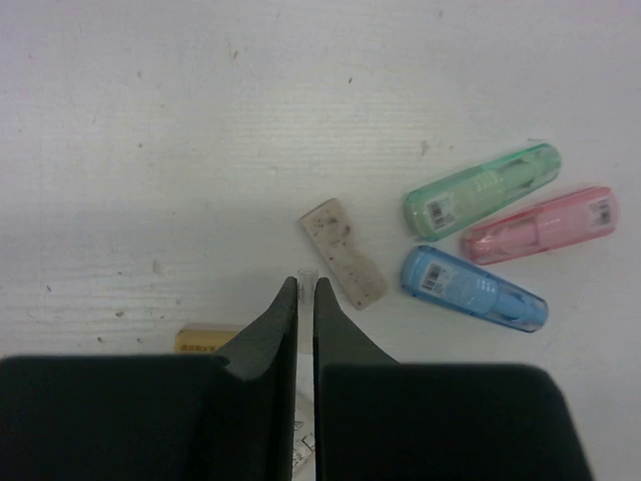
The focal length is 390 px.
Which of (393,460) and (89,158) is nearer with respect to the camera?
(393,460)

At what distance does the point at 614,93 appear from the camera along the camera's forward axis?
8.29 inches

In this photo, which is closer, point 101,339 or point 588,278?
point 101,339

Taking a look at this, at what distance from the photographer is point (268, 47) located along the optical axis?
0.18 meters

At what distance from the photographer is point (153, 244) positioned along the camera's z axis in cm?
18.3

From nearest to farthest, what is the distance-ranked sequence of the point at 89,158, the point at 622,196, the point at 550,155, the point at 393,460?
the point at 393,460 < the point at 89,158 < the point at 550,155 < the point at 622,196

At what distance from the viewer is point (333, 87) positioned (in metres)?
0.19

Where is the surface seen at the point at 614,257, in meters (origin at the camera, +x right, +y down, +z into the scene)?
(0.166, 0.008, 0.223)

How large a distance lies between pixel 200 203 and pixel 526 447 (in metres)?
0.17

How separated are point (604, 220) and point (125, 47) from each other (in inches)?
9.84

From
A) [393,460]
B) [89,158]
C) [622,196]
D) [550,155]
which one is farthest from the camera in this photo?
[622,196]

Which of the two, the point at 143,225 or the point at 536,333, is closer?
the point at 143,225

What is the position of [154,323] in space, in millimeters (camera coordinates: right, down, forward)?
(-83, 38, 188)

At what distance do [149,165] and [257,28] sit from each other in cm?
8.1

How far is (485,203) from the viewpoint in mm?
193

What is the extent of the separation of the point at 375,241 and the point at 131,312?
12.4cm

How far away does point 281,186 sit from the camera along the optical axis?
0.19 meters

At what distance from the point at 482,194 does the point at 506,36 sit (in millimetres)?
83

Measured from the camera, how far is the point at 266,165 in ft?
0.61

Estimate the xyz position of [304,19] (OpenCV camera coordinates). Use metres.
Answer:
(-0.010, -0.105, 0.182)

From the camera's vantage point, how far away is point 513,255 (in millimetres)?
202

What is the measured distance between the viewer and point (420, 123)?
0.20 meters

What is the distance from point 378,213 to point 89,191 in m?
0.14
